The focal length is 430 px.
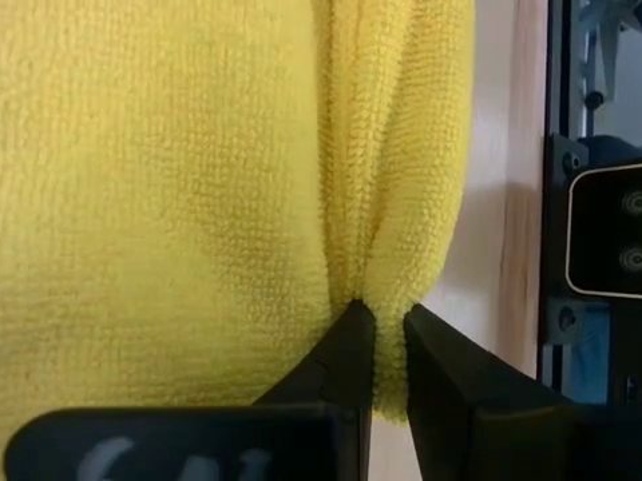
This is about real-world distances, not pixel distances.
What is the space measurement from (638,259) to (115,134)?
15.8 cm

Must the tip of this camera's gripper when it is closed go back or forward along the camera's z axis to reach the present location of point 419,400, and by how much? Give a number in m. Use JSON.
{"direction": "back", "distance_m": 0.027}

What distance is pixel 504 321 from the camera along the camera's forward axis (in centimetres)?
15.7

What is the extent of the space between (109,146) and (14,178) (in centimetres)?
1.8

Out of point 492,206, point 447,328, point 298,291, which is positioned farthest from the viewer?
point 492,206

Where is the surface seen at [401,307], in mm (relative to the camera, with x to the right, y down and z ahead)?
(19, 16, 99)

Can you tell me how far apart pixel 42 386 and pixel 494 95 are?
16.2 cm

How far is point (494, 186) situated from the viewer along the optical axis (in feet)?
0.52

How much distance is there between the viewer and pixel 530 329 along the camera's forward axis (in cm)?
16.3

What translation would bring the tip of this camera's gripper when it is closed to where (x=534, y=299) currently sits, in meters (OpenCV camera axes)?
(0.069, 0.003, 0.057)

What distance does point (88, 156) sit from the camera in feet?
0.29

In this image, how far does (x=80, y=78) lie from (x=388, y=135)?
0.231 ft

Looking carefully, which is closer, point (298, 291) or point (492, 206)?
point (298, 291)

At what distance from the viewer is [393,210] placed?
0.356 ft

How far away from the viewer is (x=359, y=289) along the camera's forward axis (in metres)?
0.11

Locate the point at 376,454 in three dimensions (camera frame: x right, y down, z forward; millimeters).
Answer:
(16, 61, 121)

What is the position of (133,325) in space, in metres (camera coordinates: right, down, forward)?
(-0.038, 0.017, 0.090)

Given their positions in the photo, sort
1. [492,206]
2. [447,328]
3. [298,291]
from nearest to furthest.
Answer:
[447,328]
[298,291]
[492,206]

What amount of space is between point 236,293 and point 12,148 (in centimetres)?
5.1

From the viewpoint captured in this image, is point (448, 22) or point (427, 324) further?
point (448, 22)

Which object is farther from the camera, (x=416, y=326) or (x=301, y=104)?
(x=301, y=104)

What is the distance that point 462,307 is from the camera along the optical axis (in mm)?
146

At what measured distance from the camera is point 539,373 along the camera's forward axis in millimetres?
167

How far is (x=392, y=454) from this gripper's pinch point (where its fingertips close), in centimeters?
4.5

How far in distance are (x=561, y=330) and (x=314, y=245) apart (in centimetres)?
11.8

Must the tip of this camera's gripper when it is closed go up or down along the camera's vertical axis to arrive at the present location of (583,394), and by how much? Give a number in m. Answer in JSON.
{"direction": "down", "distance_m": 0.042}

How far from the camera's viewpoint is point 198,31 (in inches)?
3.89
